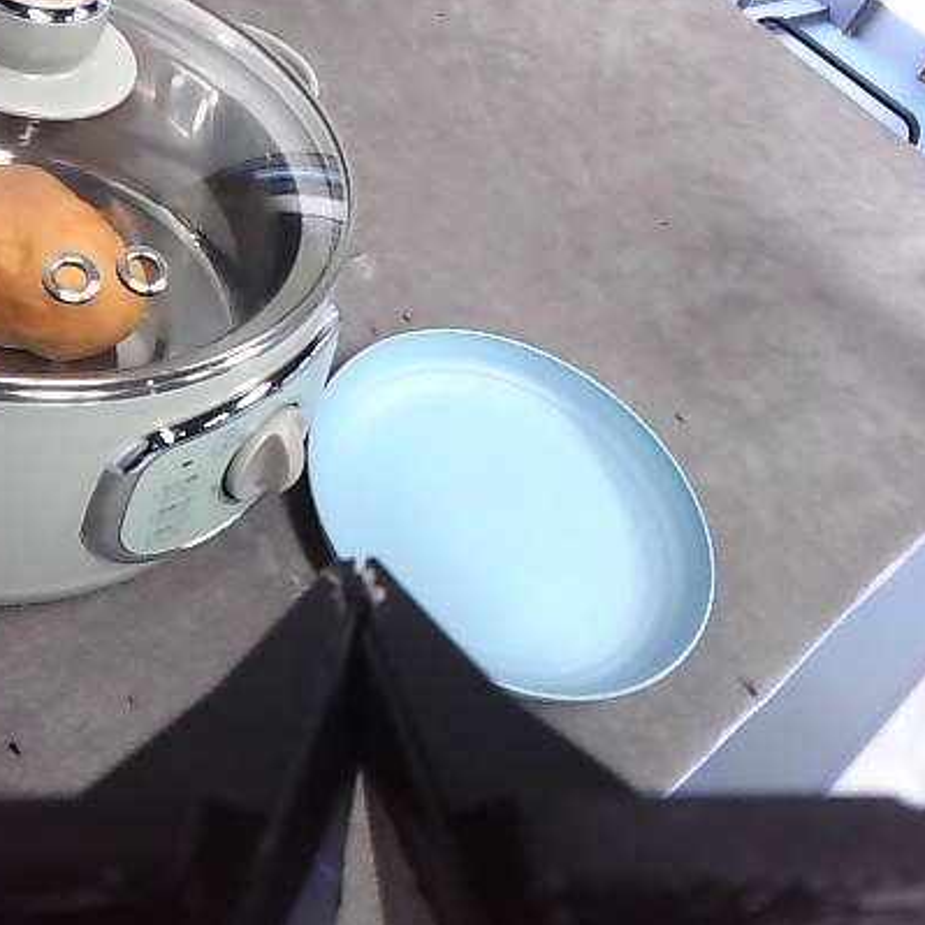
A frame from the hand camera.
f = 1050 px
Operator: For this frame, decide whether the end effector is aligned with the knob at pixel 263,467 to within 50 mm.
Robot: no
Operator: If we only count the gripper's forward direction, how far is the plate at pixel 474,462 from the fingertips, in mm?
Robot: Around 347 mm to go.
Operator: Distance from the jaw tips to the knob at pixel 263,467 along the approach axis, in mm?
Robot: Approximately 220 mm.
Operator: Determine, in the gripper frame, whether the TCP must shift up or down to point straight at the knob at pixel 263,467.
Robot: In the gripper frame, pointing straight at the knob at pixel 263,467 requires the gripper to move down.
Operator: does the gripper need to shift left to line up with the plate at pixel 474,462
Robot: no
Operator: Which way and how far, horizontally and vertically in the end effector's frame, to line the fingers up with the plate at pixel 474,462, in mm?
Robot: Go 57 mm to the right and 143 mm down.
